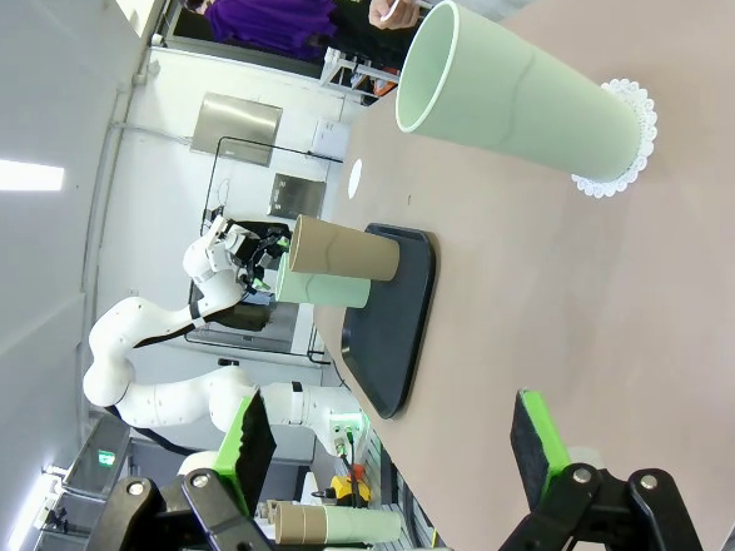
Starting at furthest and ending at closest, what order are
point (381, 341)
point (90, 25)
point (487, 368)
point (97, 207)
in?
point (97, 207), point (90, 25), point (381, 341), point (487, 368)

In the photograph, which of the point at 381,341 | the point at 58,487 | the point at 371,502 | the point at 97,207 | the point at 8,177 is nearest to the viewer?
the point at 381,341

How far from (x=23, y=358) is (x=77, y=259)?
3.871 feet

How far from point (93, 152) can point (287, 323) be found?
255.3cm

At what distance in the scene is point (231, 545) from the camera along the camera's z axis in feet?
0.25

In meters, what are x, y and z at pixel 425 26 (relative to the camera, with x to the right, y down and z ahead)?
(0.037, -0.166, 0.272)

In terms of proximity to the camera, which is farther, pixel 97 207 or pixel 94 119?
pixel 97 207

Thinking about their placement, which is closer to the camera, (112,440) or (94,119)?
(94,119)

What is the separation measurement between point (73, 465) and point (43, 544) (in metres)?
0.95

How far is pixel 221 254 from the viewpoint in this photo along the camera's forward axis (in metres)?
0.98

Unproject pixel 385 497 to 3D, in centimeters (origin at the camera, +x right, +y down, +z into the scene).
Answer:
(3.5, 49.2, 92.6)

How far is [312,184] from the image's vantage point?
446.5cm

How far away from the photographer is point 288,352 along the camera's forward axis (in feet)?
15.25

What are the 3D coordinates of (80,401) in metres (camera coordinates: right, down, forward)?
(-2.924, 1.265, 3.864)

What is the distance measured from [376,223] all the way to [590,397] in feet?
1.97

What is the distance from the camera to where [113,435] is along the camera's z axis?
403.3 centimetres

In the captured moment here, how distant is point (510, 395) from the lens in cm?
37.6

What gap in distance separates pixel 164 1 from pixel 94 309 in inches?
129.15

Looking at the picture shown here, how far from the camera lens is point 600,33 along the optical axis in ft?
1.04

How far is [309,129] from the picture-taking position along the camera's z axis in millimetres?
4415

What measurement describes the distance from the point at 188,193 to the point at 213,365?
68.16 inches

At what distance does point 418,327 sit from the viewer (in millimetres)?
563

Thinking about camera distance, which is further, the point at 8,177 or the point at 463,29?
the point at 8,177
